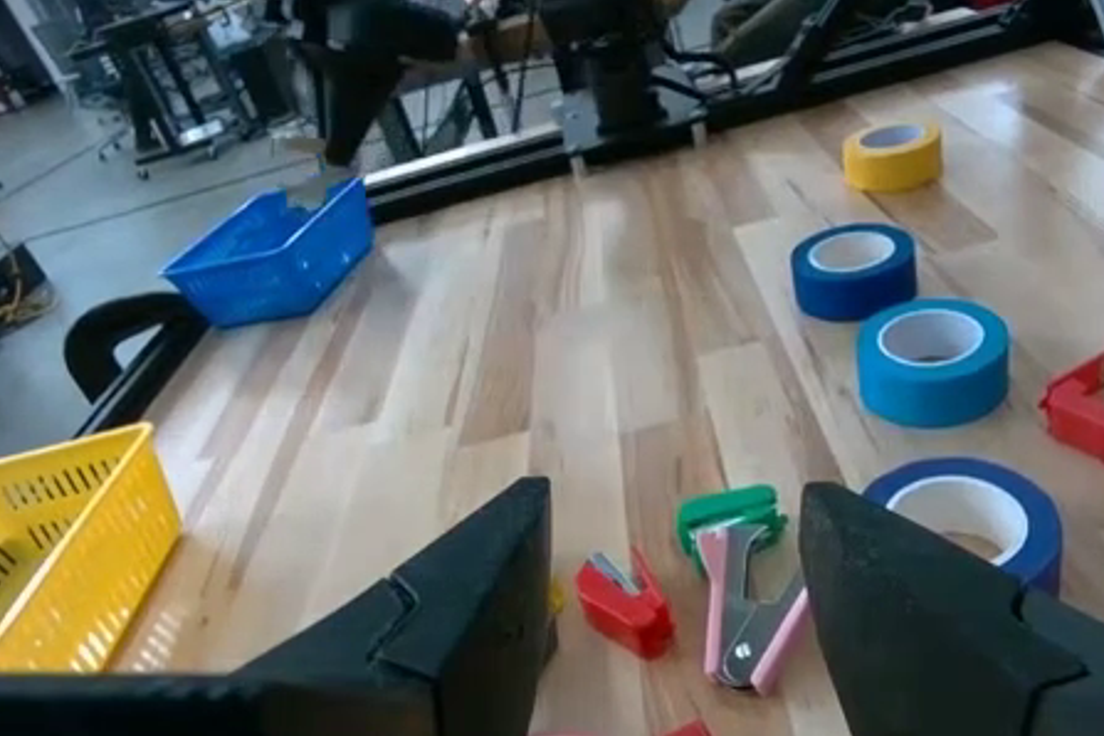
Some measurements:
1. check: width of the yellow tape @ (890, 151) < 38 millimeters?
no
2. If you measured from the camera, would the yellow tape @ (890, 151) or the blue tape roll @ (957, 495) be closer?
That would be the blue tape roll.
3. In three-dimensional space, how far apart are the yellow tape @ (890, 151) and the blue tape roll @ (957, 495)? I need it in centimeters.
approx 31.1 centimeters
